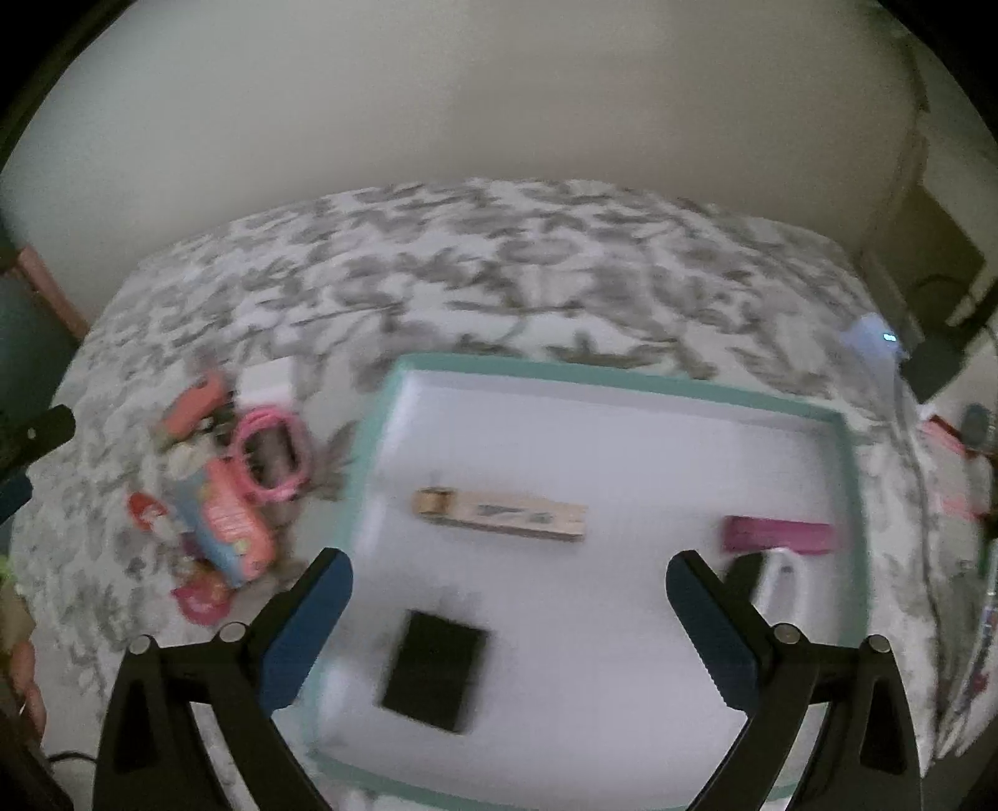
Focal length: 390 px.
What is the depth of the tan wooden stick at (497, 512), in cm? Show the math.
Physical size: about 8.4 cm
Endpoints: (412, 503), (585, 522)
Apparent size = sqrt((585 - 412)^2 + (522 - 503)^2) = 174 px
Distance from the camera = focal length * physical size / apparent size = 390 * 8.4 / 174 = 18.8 cm
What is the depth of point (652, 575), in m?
0.179
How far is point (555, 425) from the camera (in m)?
0.221
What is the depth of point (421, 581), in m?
0.186
